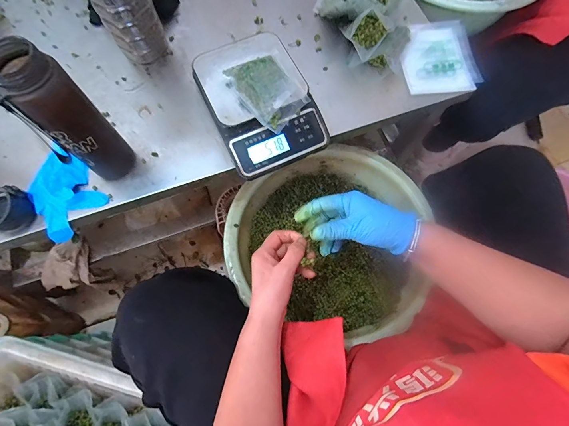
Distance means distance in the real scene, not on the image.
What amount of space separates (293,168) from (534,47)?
542 mm

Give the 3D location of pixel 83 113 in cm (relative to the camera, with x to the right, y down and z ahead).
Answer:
(-23.7, -11.8, 36.1)

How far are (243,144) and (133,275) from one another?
60.6 centimetres

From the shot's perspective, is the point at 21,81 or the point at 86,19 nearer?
the point at 21,81

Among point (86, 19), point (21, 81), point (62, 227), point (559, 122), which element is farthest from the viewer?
point (559, 122)

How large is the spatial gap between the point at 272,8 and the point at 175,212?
0.60 meters

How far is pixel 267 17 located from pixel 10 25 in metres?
0.48

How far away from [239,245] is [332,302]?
197 mm

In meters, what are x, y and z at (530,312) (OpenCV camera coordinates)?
(0.245, 0.099, 0.304)

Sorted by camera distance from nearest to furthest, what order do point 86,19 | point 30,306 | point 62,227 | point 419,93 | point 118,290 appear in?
point 62,227 < point 419,93 < point 86,19 < point 30,306 < point 118,290

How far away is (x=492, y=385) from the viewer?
0.23 meters

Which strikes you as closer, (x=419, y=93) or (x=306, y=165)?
(x=419, y=93)

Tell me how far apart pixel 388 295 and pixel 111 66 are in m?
0.64

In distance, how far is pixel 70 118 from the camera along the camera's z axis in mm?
353

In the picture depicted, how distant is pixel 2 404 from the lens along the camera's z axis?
524 millimetres

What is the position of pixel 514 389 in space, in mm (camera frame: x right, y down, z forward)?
(165, 127, 219)

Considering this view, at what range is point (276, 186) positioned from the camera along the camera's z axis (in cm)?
64.4

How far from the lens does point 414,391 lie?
0.28 m

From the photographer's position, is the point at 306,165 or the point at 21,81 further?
the point at 306,165

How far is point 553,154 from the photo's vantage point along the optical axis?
989mm

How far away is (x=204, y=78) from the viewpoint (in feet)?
1.52

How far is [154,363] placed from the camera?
354 millimetres

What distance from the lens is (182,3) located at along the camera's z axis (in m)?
0.58
